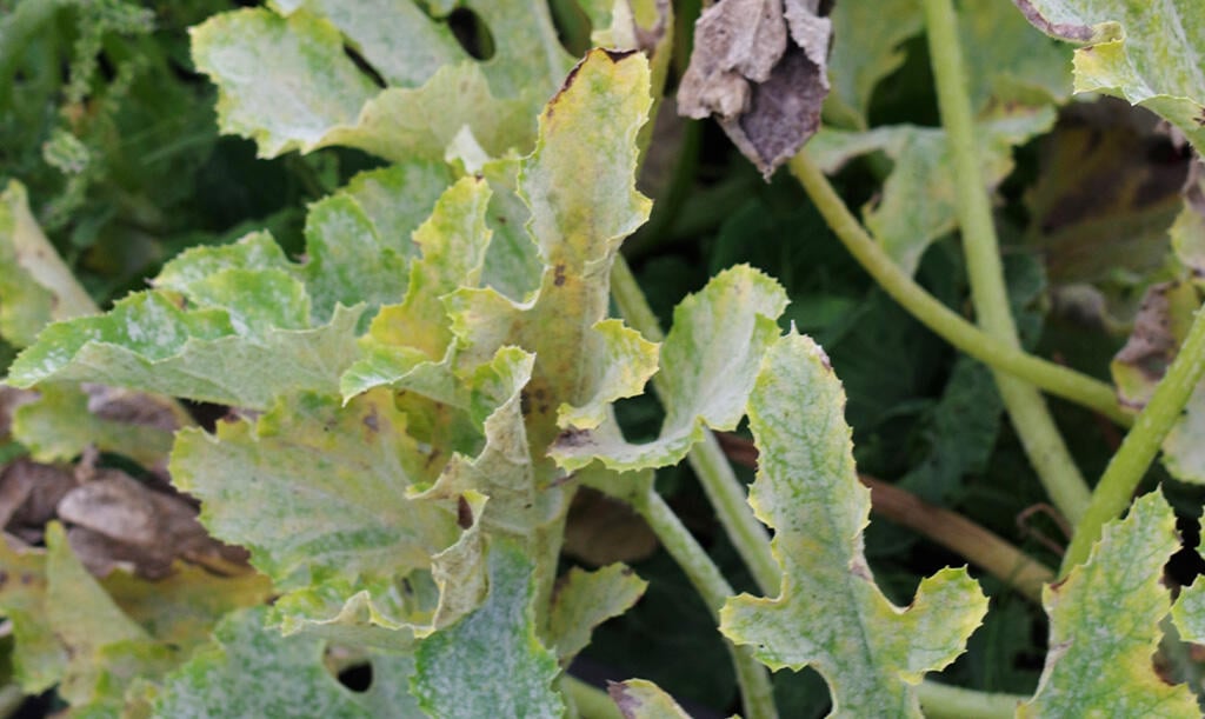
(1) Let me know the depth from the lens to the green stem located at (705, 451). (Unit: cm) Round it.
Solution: Approx. 81 centimeters.
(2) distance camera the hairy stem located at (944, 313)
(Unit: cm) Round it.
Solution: Approx. 87 centimeters.
